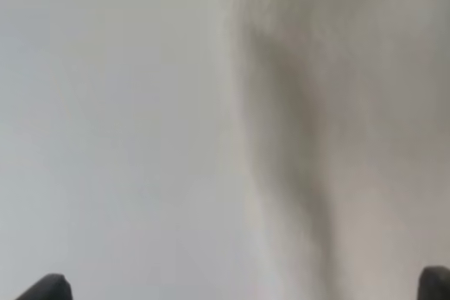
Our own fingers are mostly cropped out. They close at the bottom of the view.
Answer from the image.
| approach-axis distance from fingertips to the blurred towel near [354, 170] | 2.8 inches |
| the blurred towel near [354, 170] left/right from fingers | right 1.8 inches |
